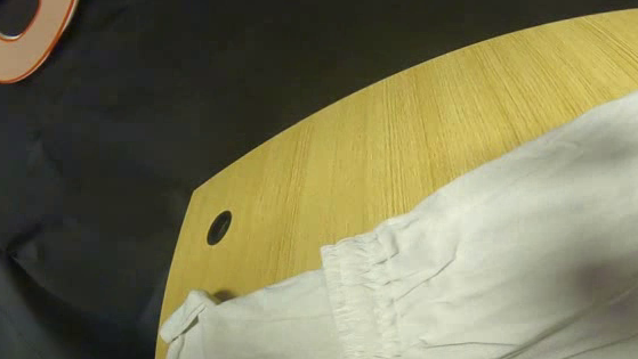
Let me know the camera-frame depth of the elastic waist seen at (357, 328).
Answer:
20.4 centimeters
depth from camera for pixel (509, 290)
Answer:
17.2 centimeters
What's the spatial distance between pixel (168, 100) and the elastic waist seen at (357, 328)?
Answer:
45.2 centimeters
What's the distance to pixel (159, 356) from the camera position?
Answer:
46.1 centimeters
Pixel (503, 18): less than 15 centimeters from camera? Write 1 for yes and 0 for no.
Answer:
0
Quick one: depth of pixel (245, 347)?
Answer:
30.6 centimeters
